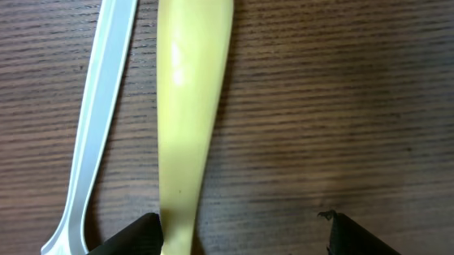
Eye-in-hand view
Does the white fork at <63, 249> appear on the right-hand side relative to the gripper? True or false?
False.
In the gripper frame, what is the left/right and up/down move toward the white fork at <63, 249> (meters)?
0.077 meters to the left, then 0.021 meters down.
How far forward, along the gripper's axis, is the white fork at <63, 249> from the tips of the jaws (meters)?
0.006 meters.
